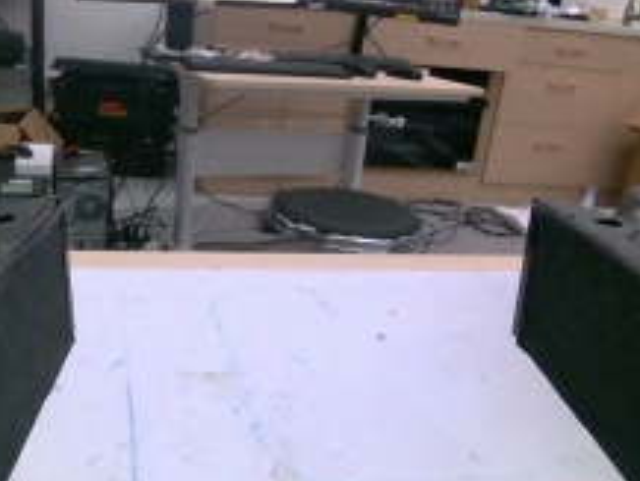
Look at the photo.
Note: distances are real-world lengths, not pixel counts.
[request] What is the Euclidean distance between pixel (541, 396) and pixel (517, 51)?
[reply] 108.4 in
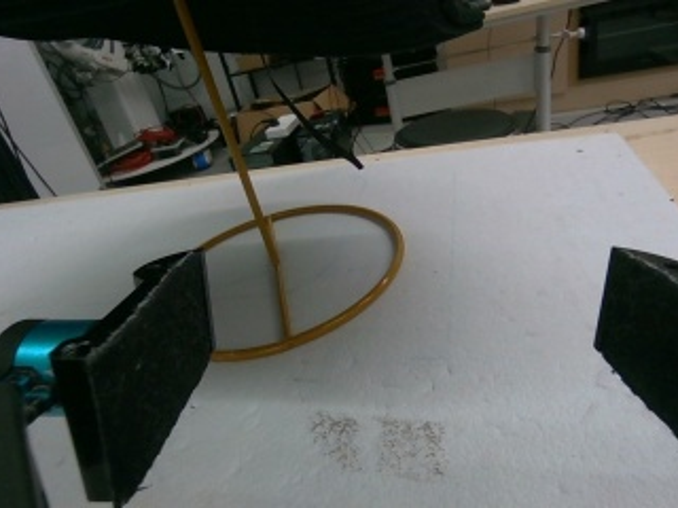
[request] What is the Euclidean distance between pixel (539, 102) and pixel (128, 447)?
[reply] 74.2 in
